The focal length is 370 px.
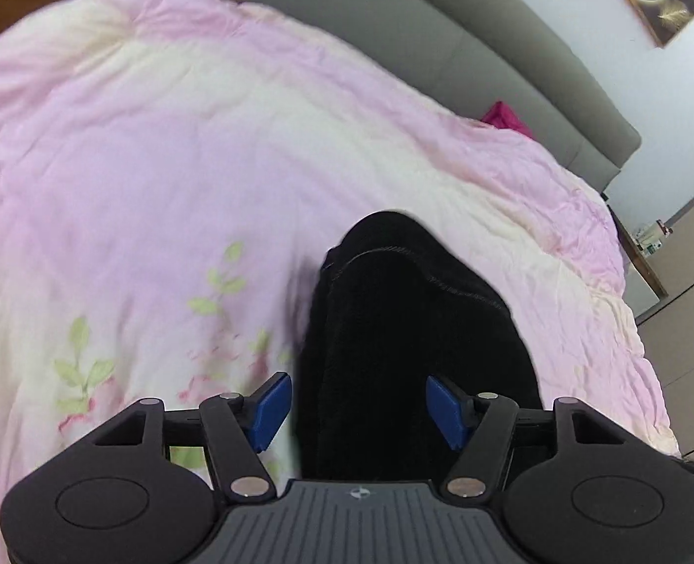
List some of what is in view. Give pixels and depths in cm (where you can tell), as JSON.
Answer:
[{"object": "grey headboard", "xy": [456, 36], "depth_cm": 91.9}, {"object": "black pants", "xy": [407, 337]}, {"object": "pink floral duvet", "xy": [160, 159], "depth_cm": 31.7}]

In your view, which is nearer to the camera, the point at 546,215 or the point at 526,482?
the point at 526,482

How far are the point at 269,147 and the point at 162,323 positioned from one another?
0.27m

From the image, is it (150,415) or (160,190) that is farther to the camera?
(160,190)

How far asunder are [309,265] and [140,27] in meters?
0.54

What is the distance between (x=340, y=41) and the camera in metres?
0.85

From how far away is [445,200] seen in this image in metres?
0.59

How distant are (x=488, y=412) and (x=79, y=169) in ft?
1.17

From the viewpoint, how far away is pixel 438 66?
963mm

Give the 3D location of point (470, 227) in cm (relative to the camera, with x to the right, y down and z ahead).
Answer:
(20.6, -9.2, 58.3)

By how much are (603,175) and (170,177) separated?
62.98 inches

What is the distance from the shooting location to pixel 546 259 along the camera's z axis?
70.9cm

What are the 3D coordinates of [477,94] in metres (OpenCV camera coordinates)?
(0.417, -0.612, 1.017)

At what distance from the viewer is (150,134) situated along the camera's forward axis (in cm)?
32.7

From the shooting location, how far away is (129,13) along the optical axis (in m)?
0.41

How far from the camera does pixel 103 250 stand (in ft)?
0.78

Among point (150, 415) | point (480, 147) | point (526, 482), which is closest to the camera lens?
point (526, 482)

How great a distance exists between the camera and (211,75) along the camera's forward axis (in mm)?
454
